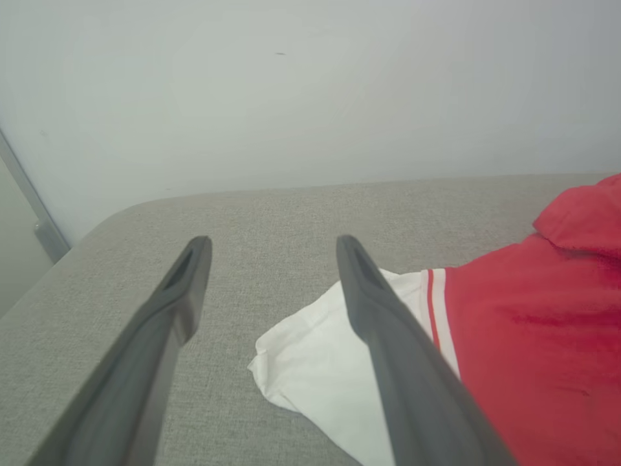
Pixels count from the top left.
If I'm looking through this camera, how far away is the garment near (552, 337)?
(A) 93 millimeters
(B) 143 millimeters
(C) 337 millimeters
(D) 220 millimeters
(D)
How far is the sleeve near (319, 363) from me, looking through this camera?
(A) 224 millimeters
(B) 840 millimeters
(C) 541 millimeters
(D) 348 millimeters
(A)
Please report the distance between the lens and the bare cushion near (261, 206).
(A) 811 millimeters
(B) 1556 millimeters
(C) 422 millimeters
(C)
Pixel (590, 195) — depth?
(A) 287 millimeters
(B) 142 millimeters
(A)
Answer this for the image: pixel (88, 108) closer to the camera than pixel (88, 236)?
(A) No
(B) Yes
(A)
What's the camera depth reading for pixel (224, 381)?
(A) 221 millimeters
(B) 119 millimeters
(A)
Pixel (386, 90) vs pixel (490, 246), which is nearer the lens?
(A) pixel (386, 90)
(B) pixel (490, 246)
(B)
